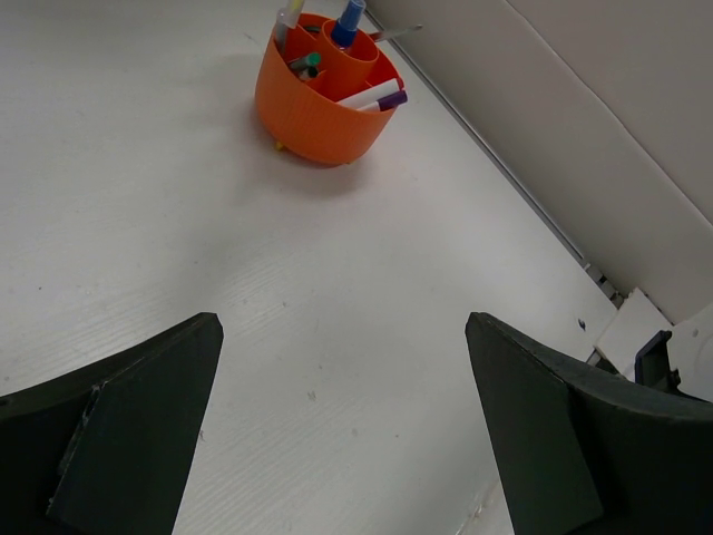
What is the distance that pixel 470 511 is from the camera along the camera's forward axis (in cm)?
36.4

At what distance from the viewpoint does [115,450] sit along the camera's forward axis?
0.085 metres

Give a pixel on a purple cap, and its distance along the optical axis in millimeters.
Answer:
(394,99), 450 millimeters

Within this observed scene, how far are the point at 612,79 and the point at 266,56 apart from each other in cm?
46.9

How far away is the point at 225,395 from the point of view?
32.5 cm

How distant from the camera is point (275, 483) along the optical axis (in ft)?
1.013

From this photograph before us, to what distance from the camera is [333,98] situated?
45.0 cm

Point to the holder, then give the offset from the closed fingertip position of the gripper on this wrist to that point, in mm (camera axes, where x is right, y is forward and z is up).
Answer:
(306,112), offset (-45, 272, 173)

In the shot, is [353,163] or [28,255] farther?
[353,163]

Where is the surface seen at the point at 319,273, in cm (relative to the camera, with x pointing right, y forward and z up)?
(-3.9, 41.9, 0.0)

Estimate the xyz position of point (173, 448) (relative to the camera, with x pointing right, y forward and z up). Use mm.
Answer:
(-48, 111, -45)

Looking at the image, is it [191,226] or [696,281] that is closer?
[191,226]

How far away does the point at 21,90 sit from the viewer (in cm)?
37.7

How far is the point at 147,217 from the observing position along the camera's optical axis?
36.9 cm

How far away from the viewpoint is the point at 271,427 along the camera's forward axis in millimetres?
327

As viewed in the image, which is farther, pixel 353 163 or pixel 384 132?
pixel 384 132

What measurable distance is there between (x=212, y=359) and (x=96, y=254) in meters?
0.251

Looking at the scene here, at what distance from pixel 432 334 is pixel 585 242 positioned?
0.397 metres

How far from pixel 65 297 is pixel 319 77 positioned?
0.298 metres
